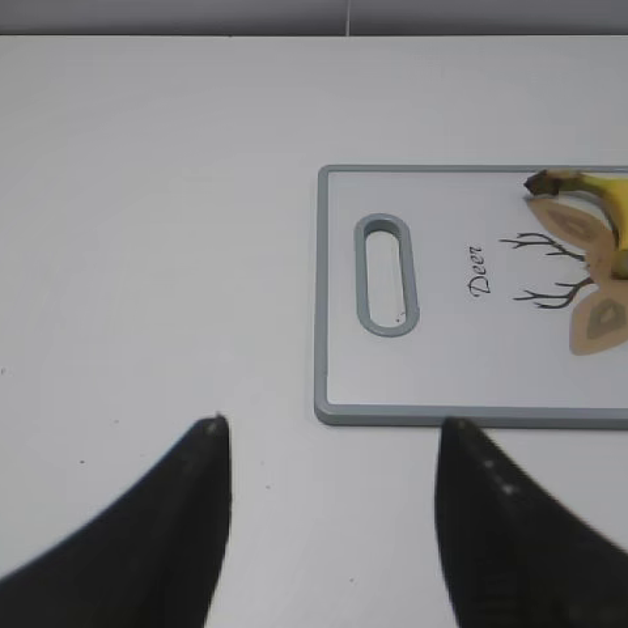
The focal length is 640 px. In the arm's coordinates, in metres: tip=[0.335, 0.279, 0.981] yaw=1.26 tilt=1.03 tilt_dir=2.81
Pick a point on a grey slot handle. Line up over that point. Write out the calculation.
Grey slot handle: at (372, 223)
Going straight down, the gripper lands: below the picture
Offset right in the picture ≈ 0.041 m
Offset up in the picture ≈ 0.287 m
Picture right, in the arm's axes = (cos(yaw), sin(yaw)) = (cos(1.26), sin(1.26)) = (0.306, 0.952)
Picture up, in the arm's axes = (-sin(yaw), cos(yaw)) = (-0.952, 0.306)
Move = offset right · picture right + offset up · picture up = 0.041 · (0.306, 0.952) + 0.287 · (-0.952, 0.306) = (-0.261, 0.127) m
Target = tip + move = (0.335, 0.279) + (-0.261, 0.127) = (0.074, 0.406) m
Length of the move = √((-0.261)² + 0.127²) = 0.290 m
Lined up to begin with (within 0.02 m)? 0.290 ≥ 0.02, so no
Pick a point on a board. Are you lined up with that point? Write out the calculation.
Board: at (517, 332)
Going straight down, the gripper lands: below the picture
Offset right in the picture ≈ 0.128 m
Offset up in the picture ≈ 0.187 m
Picture right, in the arm's axes = (cos(yaw), sin(yaw)) = (cos(1.26), sin(1.26)) = (0.306, 0.952)
Picture up, in the arm's axes = (-sin(yaw), cos(yaw)) = (-0.952, 0.306)
Move = offset right · picture right + offset up · picture up = 0.128 · (0.306, 0.952) + 0.187 · (-0.952, 0.306) = (-0.139, 0.179) m
Target = tip + move = (0.335, 0.279) + (-0.139, 0.179) = (0.196, 0.458) m
Length of the move = √((-0.139)² + 0.179²) = 0.227 m
Lined up (within 0.02 m)? 0.227 ≥ 0.02, so no
